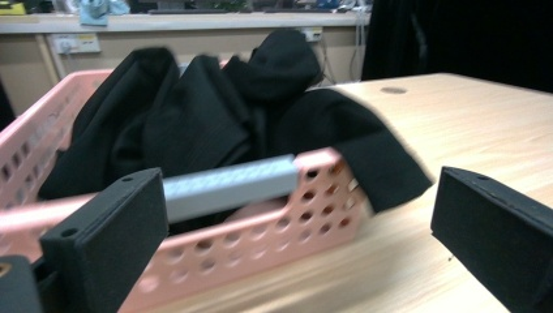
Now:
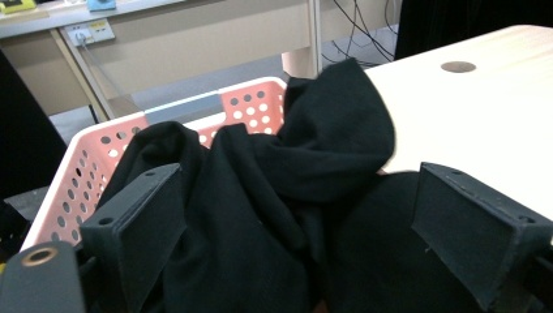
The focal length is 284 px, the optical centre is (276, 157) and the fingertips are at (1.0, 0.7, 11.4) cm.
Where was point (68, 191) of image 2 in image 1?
[49, 115]
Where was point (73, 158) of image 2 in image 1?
[62, 90]
